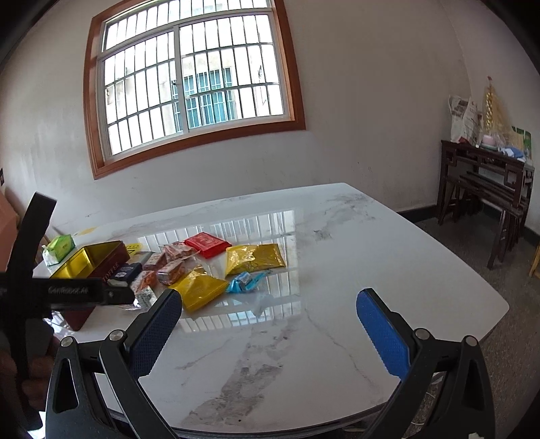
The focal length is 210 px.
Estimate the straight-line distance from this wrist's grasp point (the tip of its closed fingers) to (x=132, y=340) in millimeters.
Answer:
89

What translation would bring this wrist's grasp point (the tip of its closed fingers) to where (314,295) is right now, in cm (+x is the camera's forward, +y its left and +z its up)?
(12.6, -5.7, -4.9)

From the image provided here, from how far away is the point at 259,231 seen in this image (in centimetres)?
45.4

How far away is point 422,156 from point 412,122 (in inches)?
12.64

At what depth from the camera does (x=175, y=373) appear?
0.535 feet

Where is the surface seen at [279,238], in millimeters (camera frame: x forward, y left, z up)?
(412, -21, -17)

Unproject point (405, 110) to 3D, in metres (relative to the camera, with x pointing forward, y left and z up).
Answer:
(1.184, -1.083, 0.947)

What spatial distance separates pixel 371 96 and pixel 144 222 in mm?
1574

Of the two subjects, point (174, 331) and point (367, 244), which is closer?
point (174, 331)

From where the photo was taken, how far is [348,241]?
363mm

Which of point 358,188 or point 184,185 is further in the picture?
point 358,188

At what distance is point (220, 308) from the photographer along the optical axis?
0.255 metres

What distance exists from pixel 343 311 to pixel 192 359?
7.14 inches

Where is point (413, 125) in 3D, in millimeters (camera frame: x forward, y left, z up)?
(1240, -1190, 857)

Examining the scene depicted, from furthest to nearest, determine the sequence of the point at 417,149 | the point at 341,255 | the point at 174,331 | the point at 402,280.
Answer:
1. the point at 417,149
2. the point at 341,255
3. the point at 402,280
4. the point at 174,331

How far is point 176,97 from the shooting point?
1.164 metres

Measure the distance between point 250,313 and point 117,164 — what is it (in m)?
1.424

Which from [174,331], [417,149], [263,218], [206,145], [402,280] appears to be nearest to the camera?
[174,331]

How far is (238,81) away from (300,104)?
19.71 inches

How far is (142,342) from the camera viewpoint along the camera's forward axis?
0.207 feet

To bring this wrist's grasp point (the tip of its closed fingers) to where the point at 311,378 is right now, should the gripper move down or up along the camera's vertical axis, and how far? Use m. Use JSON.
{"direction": "down", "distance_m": 0.100}

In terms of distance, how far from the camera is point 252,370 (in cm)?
16.8

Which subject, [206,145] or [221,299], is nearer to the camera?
[221,299]

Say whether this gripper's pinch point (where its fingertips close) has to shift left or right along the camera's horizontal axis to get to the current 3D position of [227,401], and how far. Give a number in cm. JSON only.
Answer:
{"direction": "left", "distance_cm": 3.9}

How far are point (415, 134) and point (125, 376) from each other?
1954 millimetres

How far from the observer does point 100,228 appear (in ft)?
2.208

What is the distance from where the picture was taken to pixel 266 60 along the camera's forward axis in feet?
3.734
